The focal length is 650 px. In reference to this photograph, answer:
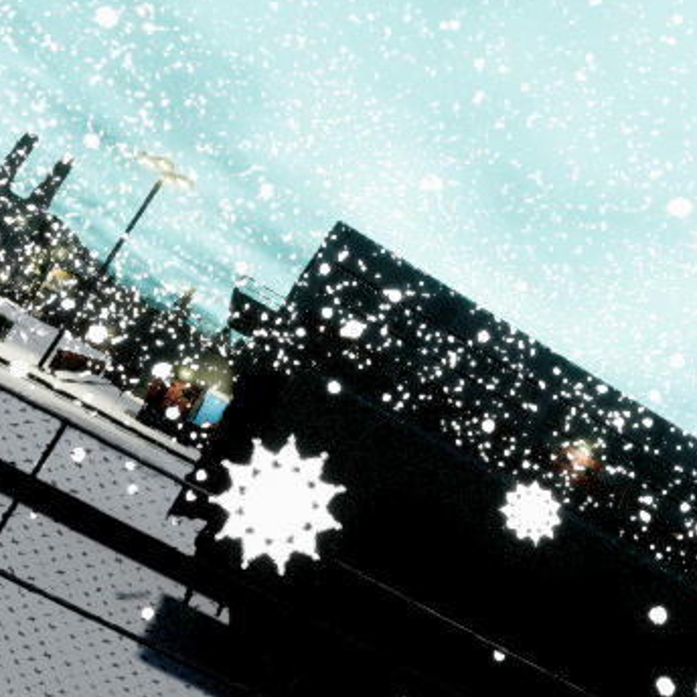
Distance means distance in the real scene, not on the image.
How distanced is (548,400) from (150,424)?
24070 mm

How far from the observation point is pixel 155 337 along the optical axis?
1728 inches

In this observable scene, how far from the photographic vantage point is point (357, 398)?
8394 mm

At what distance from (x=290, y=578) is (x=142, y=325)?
3803cm

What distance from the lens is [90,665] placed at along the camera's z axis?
698cm

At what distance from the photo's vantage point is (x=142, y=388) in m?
43.5

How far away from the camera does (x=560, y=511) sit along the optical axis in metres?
8.72

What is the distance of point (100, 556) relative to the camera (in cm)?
1044

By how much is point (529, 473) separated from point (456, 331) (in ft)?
31.9

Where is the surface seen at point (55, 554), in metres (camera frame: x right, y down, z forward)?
(-4.19, 2.94, 9.50)

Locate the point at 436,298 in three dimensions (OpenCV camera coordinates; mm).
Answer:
(5448, -3078, 39516)

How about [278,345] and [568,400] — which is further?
[568,400]

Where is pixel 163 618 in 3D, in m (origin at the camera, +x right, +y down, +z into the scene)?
(-2.60, 3.79, 9.31)

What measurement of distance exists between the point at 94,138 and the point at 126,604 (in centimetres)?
627

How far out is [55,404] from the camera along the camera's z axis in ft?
72.2

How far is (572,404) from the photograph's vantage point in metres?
40.8

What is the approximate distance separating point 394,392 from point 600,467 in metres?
14.3

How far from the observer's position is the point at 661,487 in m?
41.8

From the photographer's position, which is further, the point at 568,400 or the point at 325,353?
the point at 568,400

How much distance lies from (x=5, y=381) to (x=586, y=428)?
33.2 m
